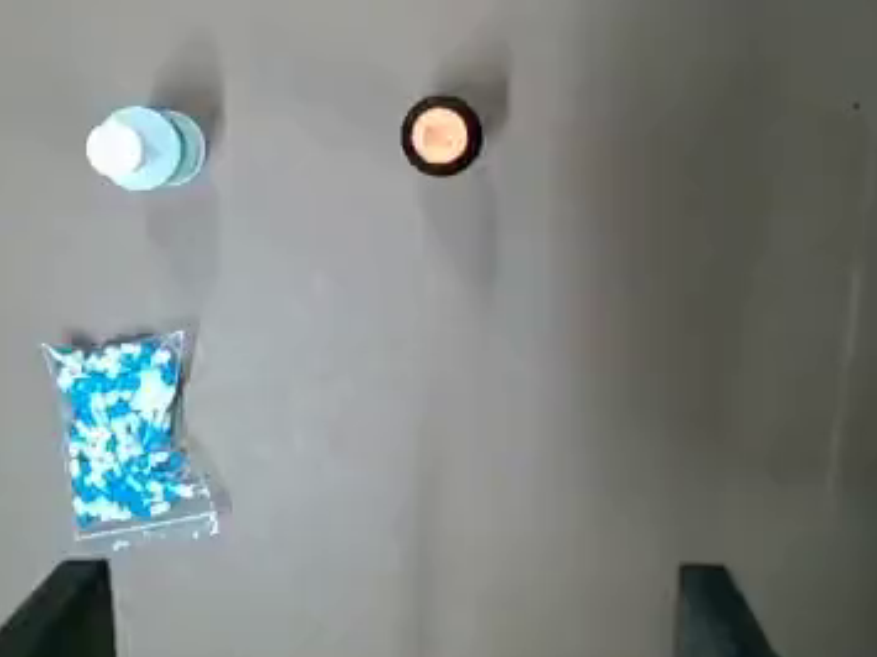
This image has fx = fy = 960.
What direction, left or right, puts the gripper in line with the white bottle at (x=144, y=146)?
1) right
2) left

2

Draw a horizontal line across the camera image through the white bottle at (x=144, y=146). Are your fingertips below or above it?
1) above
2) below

2

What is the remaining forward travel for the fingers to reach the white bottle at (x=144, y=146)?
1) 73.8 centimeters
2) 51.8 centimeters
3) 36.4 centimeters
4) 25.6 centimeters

3

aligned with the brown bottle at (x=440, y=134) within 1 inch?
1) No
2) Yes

1

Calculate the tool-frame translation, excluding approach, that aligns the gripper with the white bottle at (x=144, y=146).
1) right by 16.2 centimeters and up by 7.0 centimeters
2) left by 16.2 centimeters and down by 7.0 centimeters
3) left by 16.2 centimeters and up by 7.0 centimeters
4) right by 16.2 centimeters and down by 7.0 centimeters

3

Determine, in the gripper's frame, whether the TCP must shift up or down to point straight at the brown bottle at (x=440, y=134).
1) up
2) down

1

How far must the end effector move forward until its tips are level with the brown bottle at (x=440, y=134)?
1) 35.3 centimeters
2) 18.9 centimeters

1

